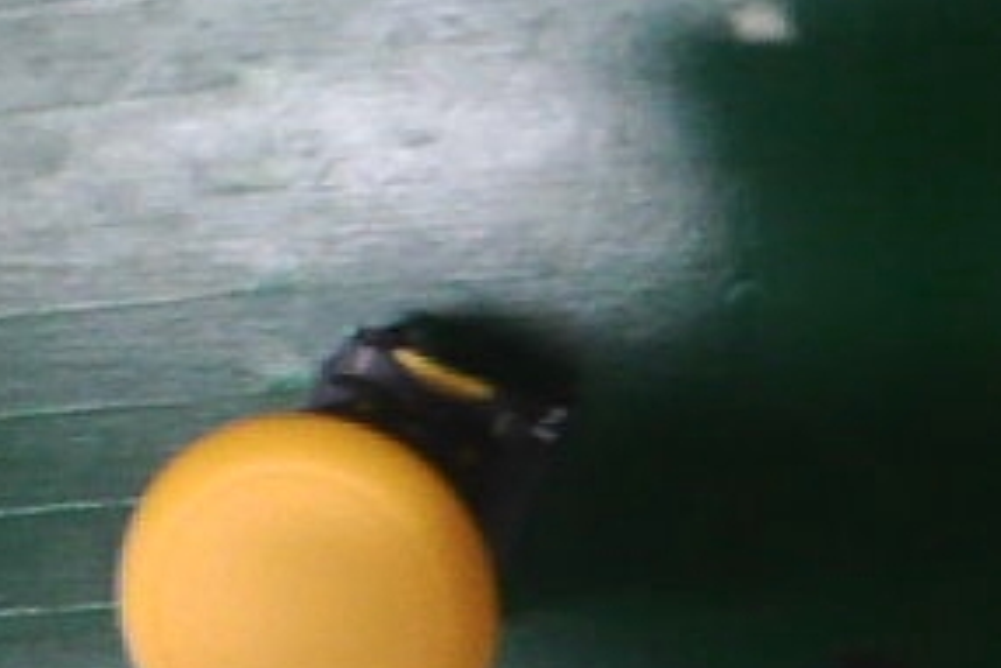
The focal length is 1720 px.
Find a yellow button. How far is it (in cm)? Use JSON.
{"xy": [306, 599], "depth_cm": 18.0}
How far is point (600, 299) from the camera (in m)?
0.231
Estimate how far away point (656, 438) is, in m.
0.232
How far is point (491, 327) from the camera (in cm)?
23.4
